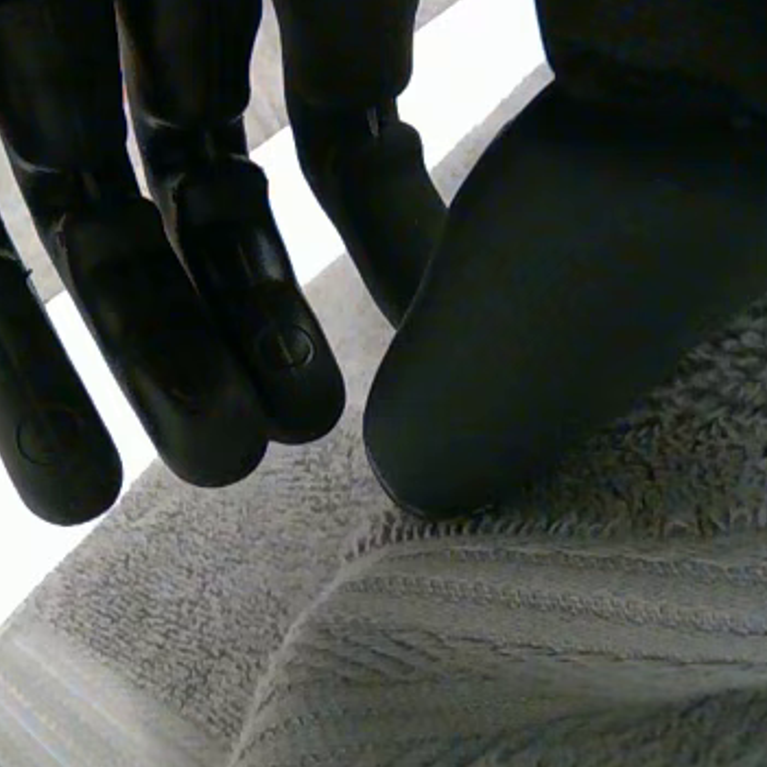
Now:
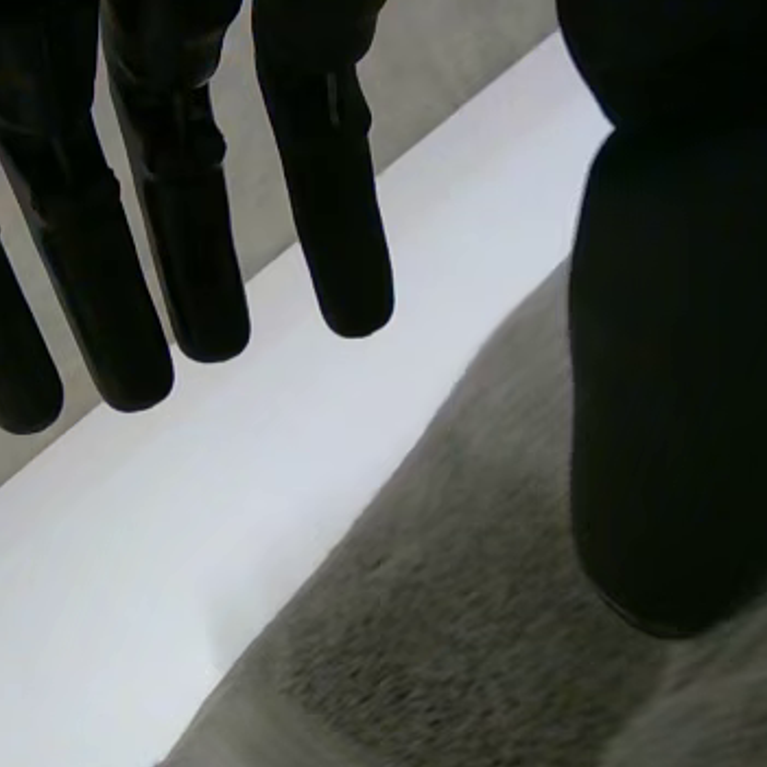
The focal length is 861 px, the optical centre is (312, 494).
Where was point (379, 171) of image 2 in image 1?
hidden
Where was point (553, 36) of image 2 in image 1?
hidden
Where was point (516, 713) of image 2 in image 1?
[228, 618]
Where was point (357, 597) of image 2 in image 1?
[118, 544]
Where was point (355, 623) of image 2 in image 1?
[113, 564]
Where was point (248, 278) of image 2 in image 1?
hidden
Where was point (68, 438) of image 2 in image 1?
out of view
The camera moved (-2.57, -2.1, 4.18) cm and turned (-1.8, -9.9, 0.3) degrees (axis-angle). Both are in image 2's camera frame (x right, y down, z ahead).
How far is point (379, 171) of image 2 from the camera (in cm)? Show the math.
Match in image 1: hidden, so can't triangulate
Depth ~ 63.6 cm
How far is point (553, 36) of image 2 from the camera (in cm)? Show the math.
Match in image 1: hidden, so can't triangulate
Depth ~ 61.7 cm
